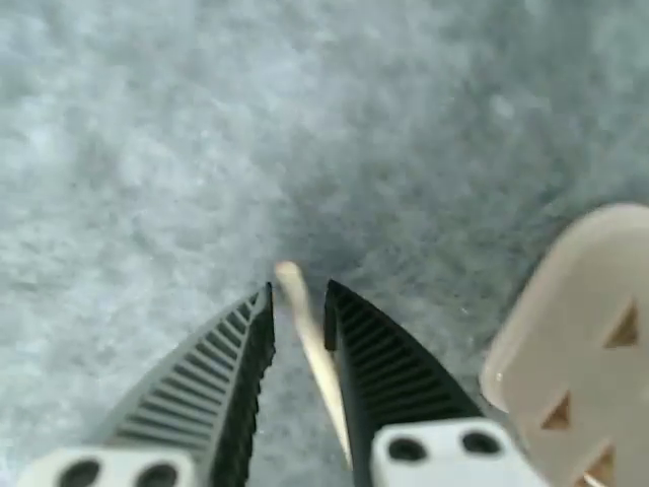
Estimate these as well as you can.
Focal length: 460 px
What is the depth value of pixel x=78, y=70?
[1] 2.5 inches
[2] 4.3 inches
[2]
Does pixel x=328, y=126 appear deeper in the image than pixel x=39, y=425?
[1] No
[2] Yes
[1]
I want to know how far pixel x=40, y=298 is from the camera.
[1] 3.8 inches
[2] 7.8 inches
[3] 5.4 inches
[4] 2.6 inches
[3]
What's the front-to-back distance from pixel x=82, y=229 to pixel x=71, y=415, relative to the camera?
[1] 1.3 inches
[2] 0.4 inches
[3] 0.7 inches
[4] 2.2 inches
[1]
